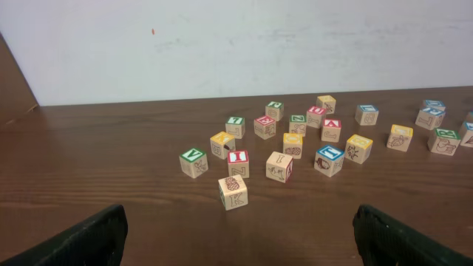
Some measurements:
How distant is the cube seen at (329, 155) from the gripper fingertips (m)? No need to be exact.
Answer: 0.28 m
If you want to line up with the block seen at (278, 162), is it a left or a right move?
Answer: right
fingertips to the block seen at (278, 162), forward component along the tool axis only (m)? No need to be exact.
Answer: 0.21 m
